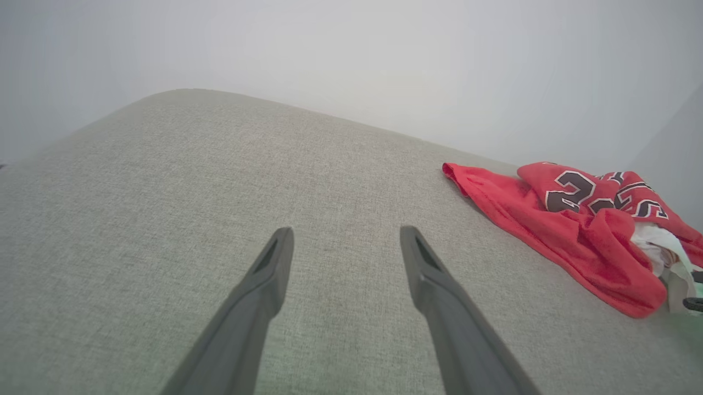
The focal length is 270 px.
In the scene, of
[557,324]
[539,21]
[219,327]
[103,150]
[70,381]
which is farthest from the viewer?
[539,21]

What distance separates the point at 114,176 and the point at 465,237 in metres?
0.324

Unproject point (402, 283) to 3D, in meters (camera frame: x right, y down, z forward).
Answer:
(0.039, 0.057, 0.206)

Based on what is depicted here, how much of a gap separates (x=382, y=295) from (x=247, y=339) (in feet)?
0.466

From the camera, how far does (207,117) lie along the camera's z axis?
348 millimetres

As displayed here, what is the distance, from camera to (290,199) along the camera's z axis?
246 millimetres

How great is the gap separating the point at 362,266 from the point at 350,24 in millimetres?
515

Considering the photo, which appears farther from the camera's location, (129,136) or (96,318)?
(129,136)

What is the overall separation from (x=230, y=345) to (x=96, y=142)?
1.093 ft

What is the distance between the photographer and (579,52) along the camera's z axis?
0.520 m

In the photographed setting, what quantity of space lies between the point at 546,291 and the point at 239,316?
0.261 m

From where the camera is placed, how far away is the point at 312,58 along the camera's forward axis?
0.565 m

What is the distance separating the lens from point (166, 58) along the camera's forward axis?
1.912 feet

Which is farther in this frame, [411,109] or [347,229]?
[411,109]

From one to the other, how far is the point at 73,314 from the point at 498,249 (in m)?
0.320

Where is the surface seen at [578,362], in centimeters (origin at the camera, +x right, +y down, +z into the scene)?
(16.7, 11.4, 18.9)

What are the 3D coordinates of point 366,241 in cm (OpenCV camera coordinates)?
(1.3, 2.7, 22.9)

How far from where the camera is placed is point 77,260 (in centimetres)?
16.8

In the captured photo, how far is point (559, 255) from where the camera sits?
10.14 inches

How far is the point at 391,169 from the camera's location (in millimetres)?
325

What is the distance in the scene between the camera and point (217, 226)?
20.9cm

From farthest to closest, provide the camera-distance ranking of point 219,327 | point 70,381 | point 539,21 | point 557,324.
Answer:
point 539,21 > point 557,324 > point 70,381 > point 219,327

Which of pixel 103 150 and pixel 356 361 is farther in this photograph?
pixel 103 150
